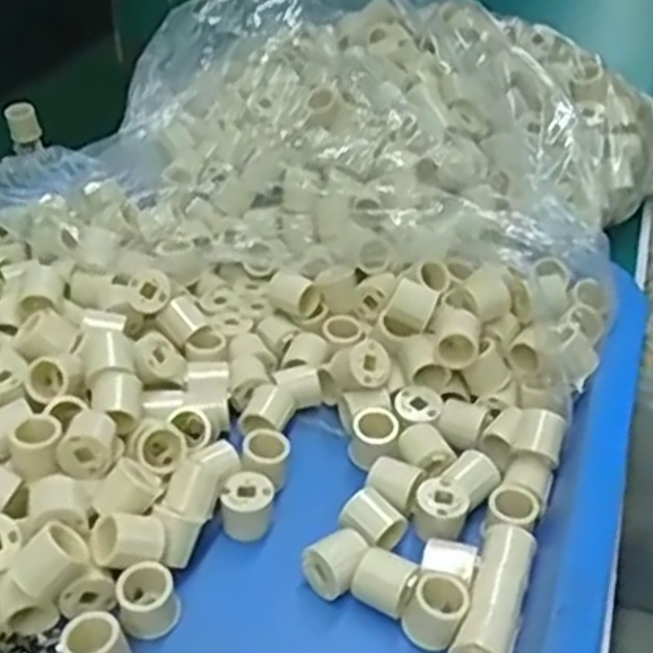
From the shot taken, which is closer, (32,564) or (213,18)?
(32,564)

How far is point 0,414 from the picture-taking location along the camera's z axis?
14.37 inches

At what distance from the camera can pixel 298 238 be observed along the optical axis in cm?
49.3

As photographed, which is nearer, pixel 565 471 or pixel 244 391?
pixel 565 471

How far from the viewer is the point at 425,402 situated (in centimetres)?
40.0

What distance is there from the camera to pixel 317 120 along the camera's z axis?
1.722 feet

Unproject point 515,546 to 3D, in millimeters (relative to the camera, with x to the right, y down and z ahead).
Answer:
(69, 80, 339)

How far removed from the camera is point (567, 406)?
0.377 m

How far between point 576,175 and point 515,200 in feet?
0.194

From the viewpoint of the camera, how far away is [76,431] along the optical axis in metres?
0.352

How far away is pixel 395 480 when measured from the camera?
0.364m

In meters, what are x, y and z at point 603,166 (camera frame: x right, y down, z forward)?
(0.154, -0.089, 0.520)

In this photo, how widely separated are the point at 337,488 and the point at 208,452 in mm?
55

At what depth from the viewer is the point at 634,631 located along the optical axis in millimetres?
1197

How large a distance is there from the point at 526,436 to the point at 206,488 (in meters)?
0.130

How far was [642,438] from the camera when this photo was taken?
107.8 centimetres

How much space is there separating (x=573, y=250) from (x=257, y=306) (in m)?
0.152

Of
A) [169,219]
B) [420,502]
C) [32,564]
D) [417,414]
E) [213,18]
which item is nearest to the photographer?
[32,564]

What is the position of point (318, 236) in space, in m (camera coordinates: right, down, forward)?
(-0.004, -0.047, 0.490)

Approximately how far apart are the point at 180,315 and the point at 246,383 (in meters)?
0.049

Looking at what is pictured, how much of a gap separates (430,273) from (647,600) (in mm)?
921

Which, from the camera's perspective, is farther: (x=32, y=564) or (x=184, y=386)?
(x=184, y=386)

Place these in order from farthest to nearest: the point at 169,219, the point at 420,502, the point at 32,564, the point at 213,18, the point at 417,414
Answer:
the point at 213,18
the point at 169,219
the point at 417,414
the point at 420,502
the point at 32,564
